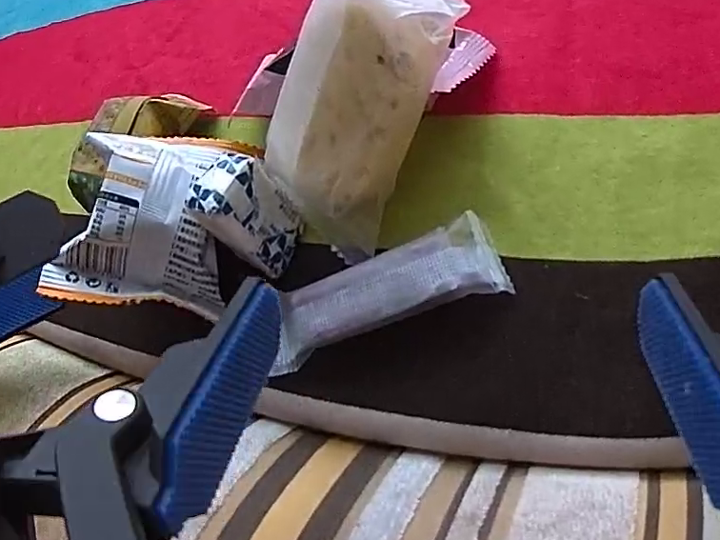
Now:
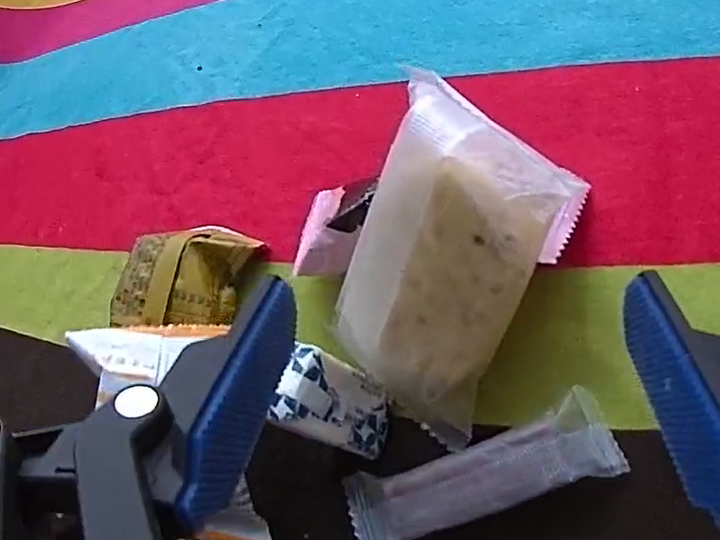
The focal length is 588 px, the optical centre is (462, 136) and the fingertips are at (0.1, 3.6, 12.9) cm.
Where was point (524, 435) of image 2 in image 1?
[416, 247]
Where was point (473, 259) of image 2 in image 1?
[375, 77]
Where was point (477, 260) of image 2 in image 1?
[379, 78]
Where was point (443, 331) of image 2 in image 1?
[349, 147]
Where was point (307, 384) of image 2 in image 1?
[236, 185]
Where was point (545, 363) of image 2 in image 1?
[444, 192]
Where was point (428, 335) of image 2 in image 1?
[336, 151]
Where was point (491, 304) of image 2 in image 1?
[389, 119]
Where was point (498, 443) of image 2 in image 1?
[393, 254]
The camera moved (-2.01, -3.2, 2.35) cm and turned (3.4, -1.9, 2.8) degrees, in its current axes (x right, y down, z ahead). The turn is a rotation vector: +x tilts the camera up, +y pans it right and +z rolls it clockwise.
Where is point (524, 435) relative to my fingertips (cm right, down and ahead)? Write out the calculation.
In image 1: (416, 247)
Lens distortion: too large to triangulate
Depth by eye ≈ 12.4 cm
Right of the camera ≈ 1.4 cm
Down from the camera ≈ 7.0 cm
From the fingertips = (right, down, depth) - fingertips = (1.4, 7.0, 12.4) - (0.1, 3.6, 12.9) = (1.3, 3.4, -0.5) cm
Would closing now pinch that exact spot? no
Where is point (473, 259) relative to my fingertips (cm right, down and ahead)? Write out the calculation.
In image 1: (375, 77)
Lens distortion: small
Corrected for the turn = (375, 77) rotated by (-3.4, 1.9, -2.8) degrees = (393, 116)
Shift in y = 116 - 259 = -143 px
Pixels from centre = 116 - 136 = -20 px
Depth = (focal length · move down - pixels from centre · move ahead) / shift = (588 · (-3.2) - (-20) · 2.35) / (-143) = (-1881.6 - (-47)) / (-143) = -1834.6 / (-143) = 12.8 cm
Right of the camera = (x - centre x) · depth / focal length = (473 - 462) · 12.8 / 588 = 0.2 cm
Down from the camera = (y - centre y) · depth / focal length = (259 - 136) · 12.8 / 588 = 2.7 cm
From the fingertips = (right, down, depth) - fingertips = (0.2, 2.7, 12.8) - (0.1, 3.6, 12.9) = (0.1, -0.9, -0.1) cm
Would closing now pinch that exact spot? yes
